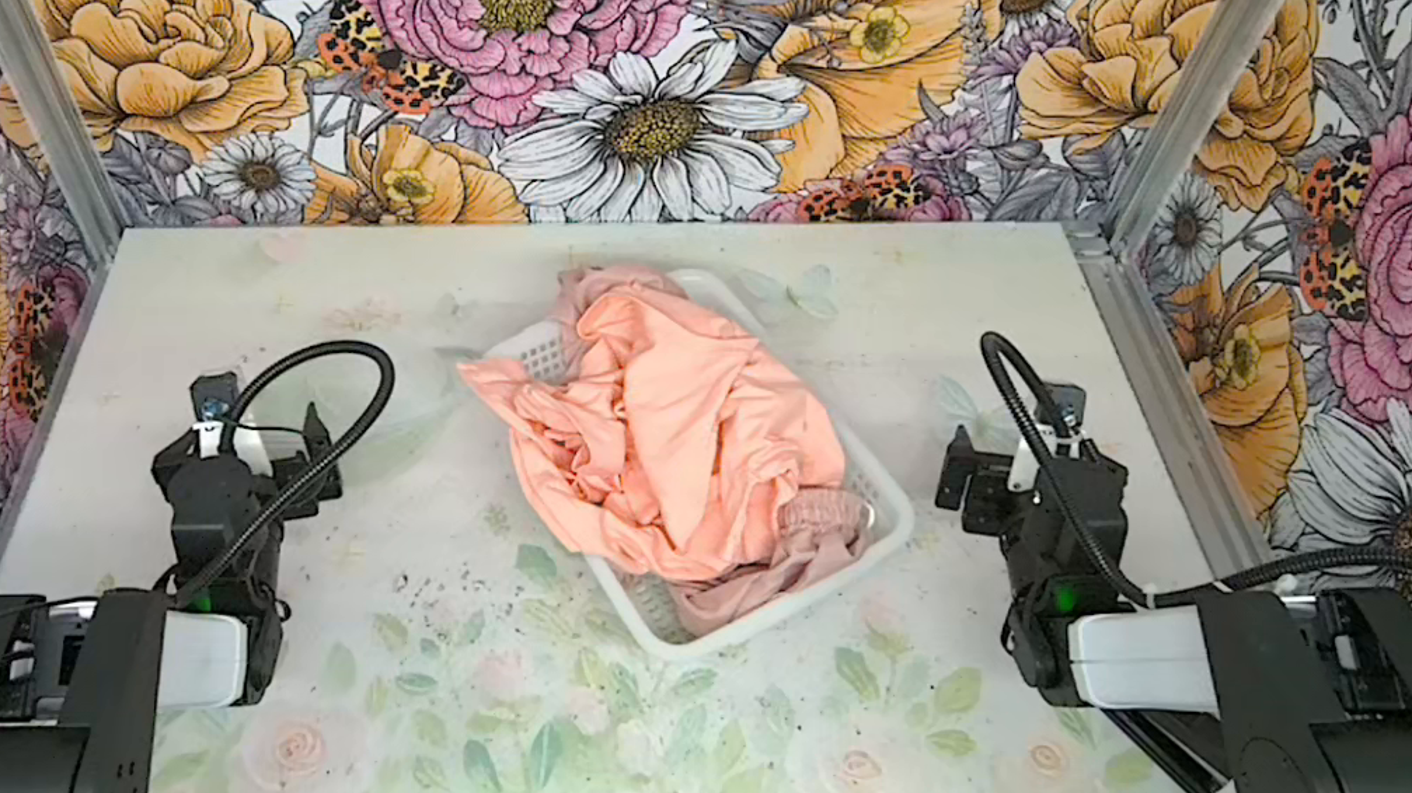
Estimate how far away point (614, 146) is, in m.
1.187
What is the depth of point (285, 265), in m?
1.235
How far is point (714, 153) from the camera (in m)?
1.202
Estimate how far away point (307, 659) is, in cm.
92.1
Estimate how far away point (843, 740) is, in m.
0.873
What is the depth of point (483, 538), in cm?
99.2
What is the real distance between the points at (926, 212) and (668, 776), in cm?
74.1
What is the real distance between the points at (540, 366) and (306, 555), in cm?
27.7
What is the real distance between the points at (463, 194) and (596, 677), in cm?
58.6
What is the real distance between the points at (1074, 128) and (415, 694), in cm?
91.1
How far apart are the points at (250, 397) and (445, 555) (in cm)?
26.8
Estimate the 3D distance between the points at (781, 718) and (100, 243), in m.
0.919
